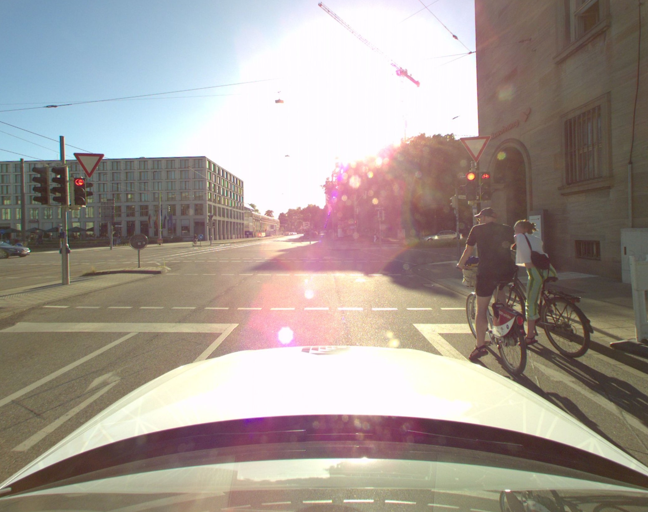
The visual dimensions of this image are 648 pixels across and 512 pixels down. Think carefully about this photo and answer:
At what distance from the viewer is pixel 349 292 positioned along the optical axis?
8106 millimetres

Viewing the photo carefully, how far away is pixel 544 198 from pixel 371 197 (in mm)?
33221

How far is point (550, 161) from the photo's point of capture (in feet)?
32.0

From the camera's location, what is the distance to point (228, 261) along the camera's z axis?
16.8m

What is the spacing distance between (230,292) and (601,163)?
34.1 ft

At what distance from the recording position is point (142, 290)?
8.36 metres

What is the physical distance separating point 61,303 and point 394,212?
41437 millimetres

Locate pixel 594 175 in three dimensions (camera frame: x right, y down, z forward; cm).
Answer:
(742, -220, 823)

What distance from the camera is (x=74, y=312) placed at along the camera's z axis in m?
6.09

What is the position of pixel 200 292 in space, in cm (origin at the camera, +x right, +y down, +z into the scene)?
(-328, 94, 807)

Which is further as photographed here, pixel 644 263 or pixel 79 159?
pixel 79 159

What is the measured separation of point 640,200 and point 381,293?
643cm

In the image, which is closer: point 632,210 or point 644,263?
point 644,263

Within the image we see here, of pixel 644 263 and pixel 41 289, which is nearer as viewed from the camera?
pixel 644 263

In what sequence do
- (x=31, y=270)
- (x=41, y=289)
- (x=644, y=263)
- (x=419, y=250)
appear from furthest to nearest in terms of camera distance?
(x=419, y=250) → (x=31, y=270) → (x=41, y=289) → (x=644, y=263)

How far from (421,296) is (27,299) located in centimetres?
936

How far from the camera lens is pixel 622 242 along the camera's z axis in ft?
23.9

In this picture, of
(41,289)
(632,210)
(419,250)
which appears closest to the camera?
(632,210)

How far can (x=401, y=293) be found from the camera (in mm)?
7916

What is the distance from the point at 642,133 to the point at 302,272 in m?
10.5

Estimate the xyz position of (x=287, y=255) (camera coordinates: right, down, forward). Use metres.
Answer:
(-2.50, -0.08, 20.36)

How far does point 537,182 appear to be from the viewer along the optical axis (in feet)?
34.3

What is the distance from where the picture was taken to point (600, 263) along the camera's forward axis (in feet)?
27.2
